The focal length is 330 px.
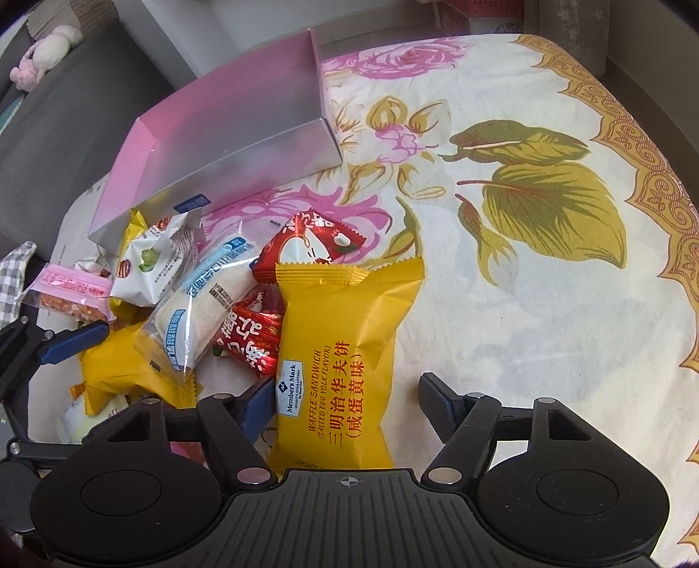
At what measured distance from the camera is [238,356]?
16.2 cm

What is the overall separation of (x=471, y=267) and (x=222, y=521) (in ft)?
0.556

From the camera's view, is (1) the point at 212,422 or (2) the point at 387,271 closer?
(1) the point at 212,422

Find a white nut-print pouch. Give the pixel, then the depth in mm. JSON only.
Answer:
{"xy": [153, 262], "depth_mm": 173}

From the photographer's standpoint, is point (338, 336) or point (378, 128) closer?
point (338, 336)

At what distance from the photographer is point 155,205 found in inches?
8.62

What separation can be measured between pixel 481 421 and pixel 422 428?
0.258 feet

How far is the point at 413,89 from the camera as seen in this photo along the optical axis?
0.240 meters

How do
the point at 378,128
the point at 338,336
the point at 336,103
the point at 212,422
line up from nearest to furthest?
the point at 212,422 < the point at 338,336 < the point at 378,128 < the point at 336,103

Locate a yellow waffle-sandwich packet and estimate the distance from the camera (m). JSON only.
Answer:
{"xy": [337, 350], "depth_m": 0.128}

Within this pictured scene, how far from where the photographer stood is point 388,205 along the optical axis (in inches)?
7.98

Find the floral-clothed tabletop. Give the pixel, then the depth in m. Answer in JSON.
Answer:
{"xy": [503, 306], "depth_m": 0.163}

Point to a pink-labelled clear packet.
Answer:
(70, 293)

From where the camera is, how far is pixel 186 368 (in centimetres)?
16.0

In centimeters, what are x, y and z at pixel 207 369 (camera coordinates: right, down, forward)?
(-9.4, 4.4, 19.8)

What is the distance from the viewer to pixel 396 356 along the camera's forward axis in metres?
0.169

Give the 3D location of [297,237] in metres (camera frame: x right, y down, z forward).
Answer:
(-0.028, -0.034, 0.167)

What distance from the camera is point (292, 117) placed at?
263 millimetres

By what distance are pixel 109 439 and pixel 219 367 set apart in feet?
0.443

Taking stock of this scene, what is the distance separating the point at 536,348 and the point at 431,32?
113.4cm

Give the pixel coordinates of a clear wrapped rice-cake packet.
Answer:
[197, 315]

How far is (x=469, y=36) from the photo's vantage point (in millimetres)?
262
